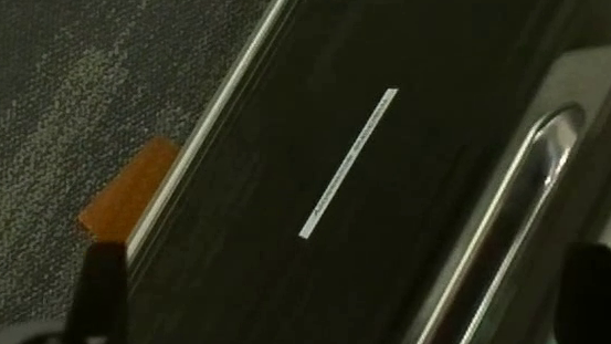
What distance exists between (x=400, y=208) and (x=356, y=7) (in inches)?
9.00

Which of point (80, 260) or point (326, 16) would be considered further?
point (80, 260)

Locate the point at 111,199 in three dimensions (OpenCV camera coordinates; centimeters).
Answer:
(-20.6, 3.0, 84.0)

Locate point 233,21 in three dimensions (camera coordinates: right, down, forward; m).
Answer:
(-0.081, -0.167, 0.897)

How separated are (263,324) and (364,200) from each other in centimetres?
8.5

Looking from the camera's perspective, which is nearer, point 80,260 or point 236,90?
point 236,90

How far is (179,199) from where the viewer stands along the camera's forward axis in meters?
0.704

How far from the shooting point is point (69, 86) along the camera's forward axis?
2.728 ft

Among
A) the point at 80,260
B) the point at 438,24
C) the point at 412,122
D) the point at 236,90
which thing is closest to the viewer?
the point at 412,122

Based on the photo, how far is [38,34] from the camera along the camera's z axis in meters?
0.817

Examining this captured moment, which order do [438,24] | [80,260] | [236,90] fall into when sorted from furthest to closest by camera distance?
[80,260] → [236,90] → [438,24]

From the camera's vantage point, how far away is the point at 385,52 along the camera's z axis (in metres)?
0.464

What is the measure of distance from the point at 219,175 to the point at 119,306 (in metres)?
0.512

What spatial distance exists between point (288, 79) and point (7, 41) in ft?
1.182

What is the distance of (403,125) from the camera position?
0.395 m

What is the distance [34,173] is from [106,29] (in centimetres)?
17.1

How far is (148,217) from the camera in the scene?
0.713 metres

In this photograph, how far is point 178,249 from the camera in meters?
0.636

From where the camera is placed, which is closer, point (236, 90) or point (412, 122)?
point (412, 122)

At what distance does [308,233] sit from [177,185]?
312mm

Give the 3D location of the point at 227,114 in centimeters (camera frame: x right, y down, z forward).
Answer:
(-7.0, -5.1, 71.5)

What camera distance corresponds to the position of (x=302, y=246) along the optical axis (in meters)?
0.426

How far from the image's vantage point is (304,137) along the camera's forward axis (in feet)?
1.679
